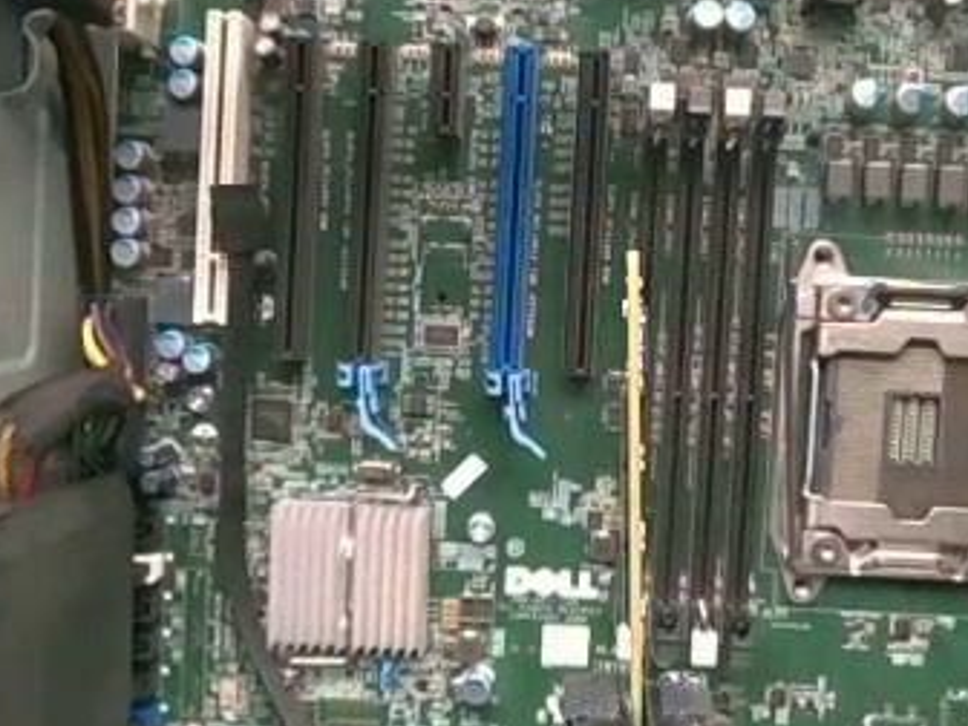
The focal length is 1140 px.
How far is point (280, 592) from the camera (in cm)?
31.9
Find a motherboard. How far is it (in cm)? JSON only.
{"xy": [831, 151], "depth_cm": 32.0}
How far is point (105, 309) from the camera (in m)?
0.298
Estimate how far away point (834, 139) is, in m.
0.319
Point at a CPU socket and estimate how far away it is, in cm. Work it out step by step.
Position in the image: (906, 430)
Edge pixels: (906, 577), (916, 283)
Apparent size = sqrt((916 - 906)**2 + (577 - 283)**2) = 294 px
Actual size ~ 8.3 cm
Distance from the camera = focal length * actual size / apparent size = 1140 * 8.3 / 294 = 32.2 cm
